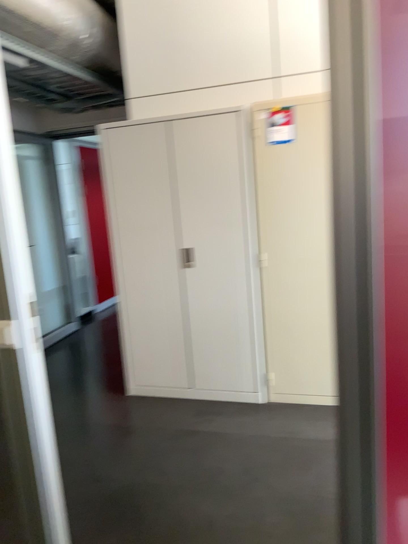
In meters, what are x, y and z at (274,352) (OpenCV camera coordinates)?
(0.45, 0.54, 2.95)

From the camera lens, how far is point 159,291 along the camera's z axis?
308 cm

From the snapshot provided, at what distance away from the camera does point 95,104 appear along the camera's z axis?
428cm

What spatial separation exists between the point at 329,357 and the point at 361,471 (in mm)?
1747

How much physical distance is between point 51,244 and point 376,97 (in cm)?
443

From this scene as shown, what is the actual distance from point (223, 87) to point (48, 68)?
122 cm

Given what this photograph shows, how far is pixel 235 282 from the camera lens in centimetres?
291

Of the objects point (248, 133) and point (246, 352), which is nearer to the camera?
point (248, 133)

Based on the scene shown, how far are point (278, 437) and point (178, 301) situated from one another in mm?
1066

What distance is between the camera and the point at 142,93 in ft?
11.2

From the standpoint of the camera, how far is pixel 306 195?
8.90 ft

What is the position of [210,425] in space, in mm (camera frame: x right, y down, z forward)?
(34, 937, 2744)

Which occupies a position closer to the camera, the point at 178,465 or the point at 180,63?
the point at 178,465

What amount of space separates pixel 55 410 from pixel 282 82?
2.73 meters

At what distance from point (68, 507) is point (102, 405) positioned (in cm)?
104

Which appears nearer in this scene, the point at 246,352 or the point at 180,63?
the point at 246,352

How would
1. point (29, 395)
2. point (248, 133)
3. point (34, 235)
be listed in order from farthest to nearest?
point (34, 235) > point (248, 133) > point (29, 395)

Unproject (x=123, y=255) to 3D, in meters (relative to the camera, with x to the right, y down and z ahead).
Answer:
(-0.56, -0.11, 3.09)

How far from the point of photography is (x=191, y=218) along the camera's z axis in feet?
9.58

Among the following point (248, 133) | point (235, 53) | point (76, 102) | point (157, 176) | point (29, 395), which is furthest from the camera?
point (76, 102)

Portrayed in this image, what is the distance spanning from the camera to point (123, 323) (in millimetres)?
3174

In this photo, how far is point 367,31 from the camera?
98cm

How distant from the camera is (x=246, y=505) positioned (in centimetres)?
202
